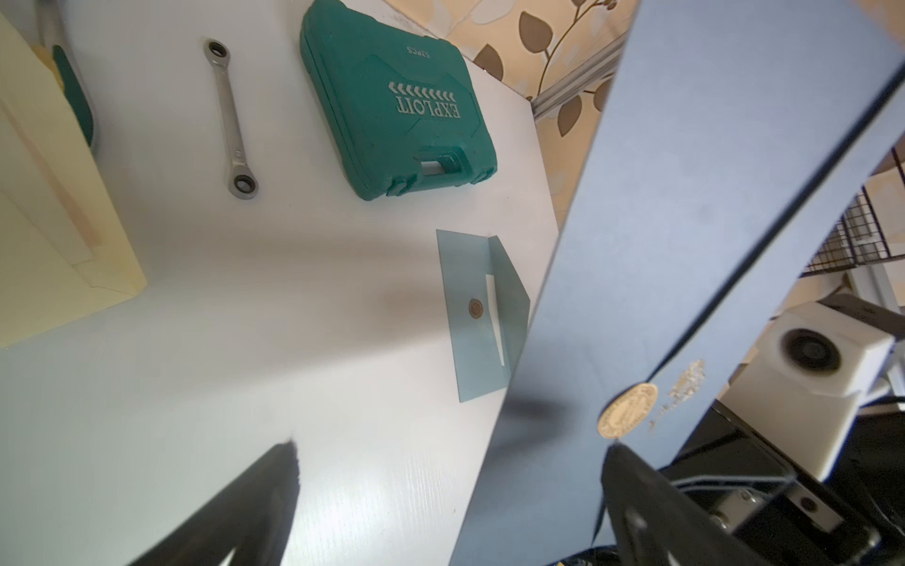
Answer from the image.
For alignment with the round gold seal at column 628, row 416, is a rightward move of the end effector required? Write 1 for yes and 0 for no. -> 1
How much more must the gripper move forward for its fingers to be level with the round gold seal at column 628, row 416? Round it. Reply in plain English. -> The remaining forward travel before the fingers are even with the round gold seal at column 628, row 416 is 0.02 metres.
